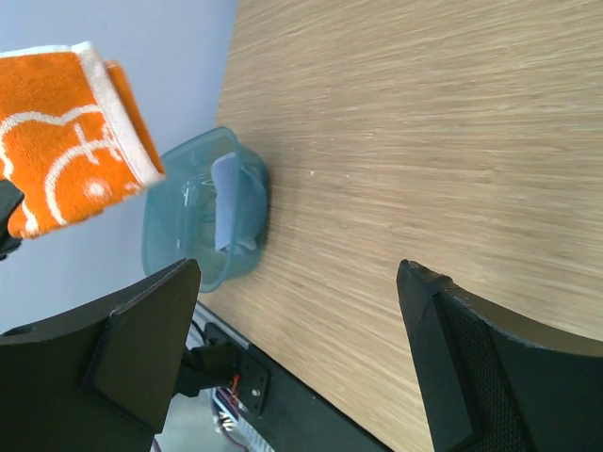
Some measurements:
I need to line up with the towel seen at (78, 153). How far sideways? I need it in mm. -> left: 163 mm
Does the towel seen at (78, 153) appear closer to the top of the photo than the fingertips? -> yes
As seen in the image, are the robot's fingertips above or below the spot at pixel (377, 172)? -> below
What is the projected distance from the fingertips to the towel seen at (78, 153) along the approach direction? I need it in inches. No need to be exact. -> ~5 in
